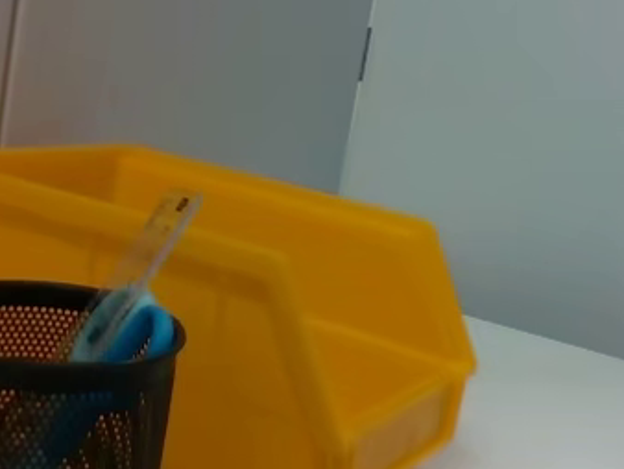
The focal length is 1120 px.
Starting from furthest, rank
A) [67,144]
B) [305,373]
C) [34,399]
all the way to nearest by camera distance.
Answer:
1. [67,144]
2. [305,373]
3. [34,399]

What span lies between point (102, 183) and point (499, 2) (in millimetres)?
416

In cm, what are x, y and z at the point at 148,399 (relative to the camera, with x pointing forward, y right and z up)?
(33.2, -4.7, -4.8)

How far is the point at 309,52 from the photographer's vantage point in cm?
81.7

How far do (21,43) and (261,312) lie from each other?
0.224 meters

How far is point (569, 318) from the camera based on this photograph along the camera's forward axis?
900 mm

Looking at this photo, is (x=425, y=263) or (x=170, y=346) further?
(x=425, y=263)

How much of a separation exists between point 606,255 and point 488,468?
0.365 meters

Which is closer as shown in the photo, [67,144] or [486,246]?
[67,144]

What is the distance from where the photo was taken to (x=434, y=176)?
2.976 feet

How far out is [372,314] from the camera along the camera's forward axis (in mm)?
532

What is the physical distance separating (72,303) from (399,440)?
153mm

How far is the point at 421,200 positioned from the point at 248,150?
7.72 inches

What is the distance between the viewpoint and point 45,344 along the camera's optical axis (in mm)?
386

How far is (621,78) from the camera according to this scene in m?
0.861

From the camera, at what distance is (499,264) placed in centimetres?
90.6

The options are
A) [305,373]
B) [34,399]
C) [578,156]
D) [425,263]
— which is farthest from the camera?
[578,156]

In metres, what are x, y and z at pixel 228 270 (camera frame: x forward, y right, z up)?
(0.417, -0.031, -0.013)

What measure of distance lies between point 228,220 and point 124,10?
0.461 ft

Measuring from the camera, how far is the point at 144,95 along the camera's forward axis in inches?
25.67

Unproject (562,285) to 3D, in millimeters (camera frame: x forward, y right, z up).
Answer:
(897, 201, -41)

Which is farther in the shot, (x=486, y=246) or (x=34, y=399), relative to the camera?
(x=486, y=246)

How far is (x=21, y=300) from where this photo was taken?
382 mm
